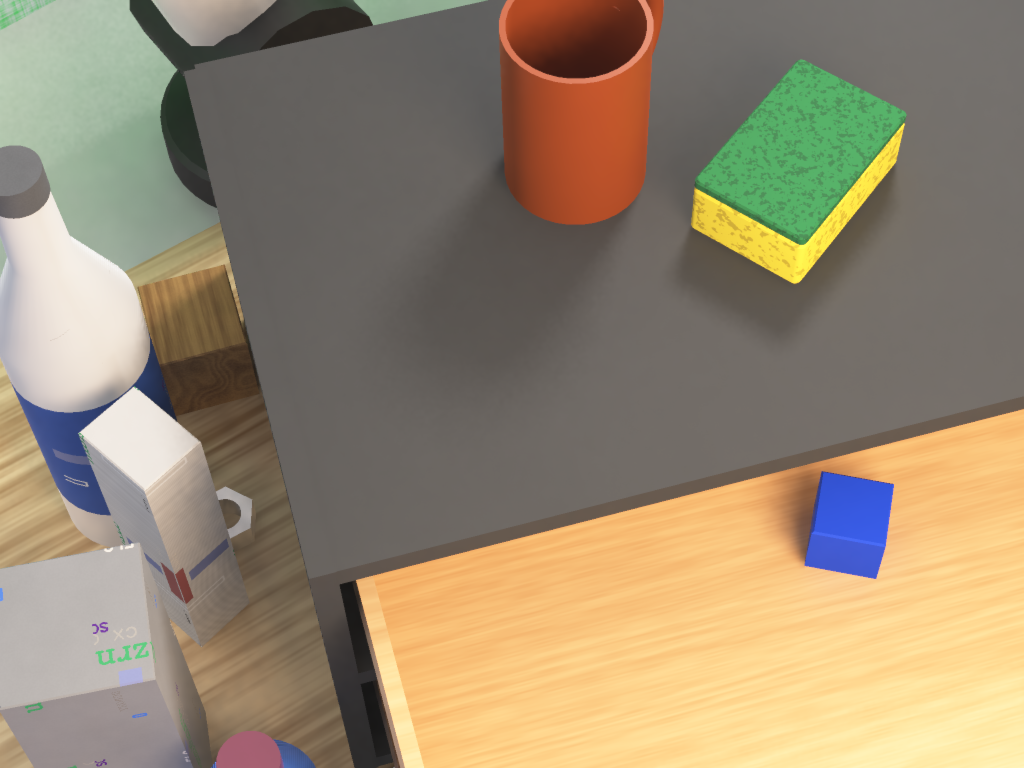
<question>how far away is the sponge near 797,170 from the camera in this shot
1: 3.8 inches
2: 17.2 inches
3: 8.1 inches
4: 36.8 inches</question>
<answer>4</answer>
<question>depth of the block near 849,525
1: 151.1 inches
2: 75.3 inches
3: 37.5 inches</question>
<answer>3</answer>
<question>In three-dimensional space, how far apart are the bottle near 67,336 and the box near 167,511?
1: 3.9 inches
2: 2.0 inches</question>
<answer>1</answer>
